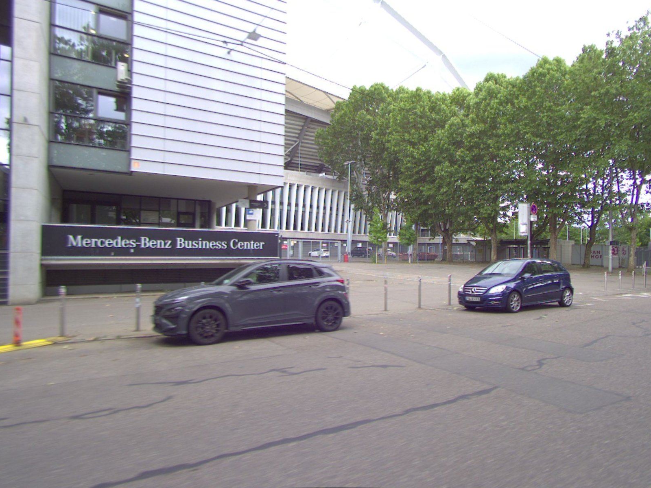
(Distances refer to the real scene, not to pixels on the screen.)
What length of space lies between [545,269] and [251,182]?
11.6 m

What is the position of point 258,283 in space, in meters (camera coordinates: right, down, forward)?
(-1.33, 0.76, 8.06)

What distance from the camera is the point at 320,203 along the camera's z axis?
72394 mm

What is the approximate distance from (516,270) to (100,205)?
1901 centimetres

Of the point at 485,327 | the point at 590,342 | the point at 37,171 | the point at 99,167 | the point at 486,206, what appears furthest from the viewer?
the point at 486,206

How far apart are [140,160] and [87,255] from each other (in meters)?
3.59

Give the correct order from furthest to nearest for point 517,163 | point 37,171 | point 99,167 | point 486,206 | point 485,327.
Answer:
1. point 486,206
2. point 517,163
3. point 99,167
4. point 37,171
5. point 485,327

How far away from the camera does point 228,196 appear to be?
21.8m

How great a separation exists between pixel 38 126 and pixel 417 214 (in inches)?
1984

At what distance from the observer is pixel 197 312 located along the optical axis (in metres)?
7.53

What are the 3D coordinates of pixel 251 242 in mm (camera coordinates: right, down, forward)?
(-2989, -65, 16361)

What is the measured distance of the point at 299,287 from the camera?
851 cm

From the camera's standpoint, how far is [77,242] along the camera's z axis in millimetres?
13530

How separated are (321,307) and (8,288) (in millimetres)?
9535

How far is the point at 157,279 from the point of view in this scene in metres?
16.2

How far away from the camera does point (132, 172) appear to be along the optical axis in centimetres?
1535

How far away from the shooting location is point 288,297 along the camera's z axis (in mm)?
8298

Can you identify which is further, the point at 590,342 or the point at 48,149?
the point at 48,149

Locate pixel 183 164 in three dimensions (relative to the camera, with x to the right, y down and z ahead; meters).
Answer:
(-5.25, -2.83, 15.03)

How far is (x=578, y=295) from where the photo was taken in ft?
51.4

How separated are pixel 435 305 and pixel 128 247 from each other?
34.9 feet

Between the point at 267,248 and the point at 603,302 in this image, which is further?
the point at 267,248

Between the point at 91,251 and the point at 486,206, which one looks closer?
the point at 91,251
